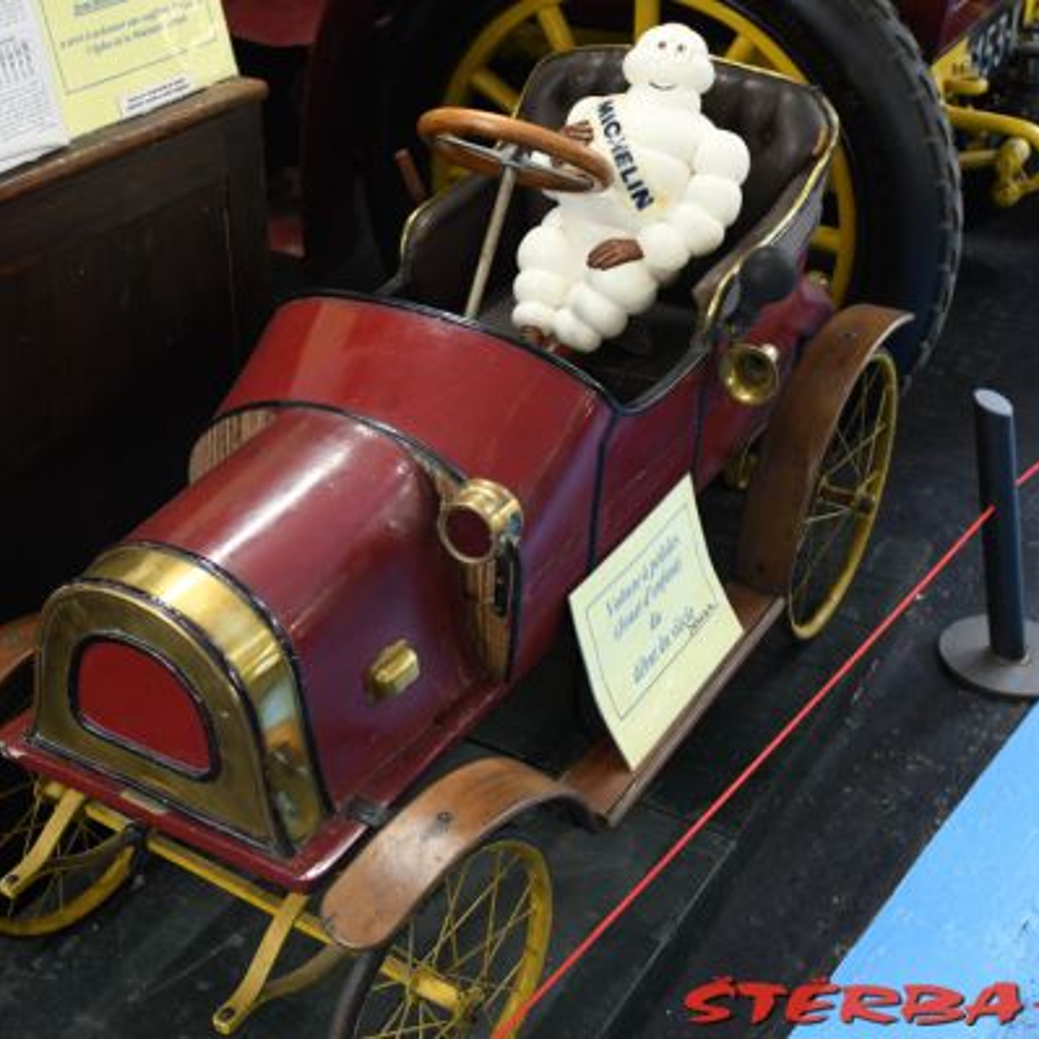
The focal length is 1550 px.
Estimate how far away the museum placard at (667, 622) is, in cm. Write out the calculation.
Endpoints: (689, 476), (629, 768)
Actual span ≈ 37.1 cm
Span in pixels = sqrt((689 - 629)^2 + (768 - 476)^2) = 298 px
Depth = focal length * actual span / span in pixels = 1550 * 37.1 / 298 = 193.0 cm
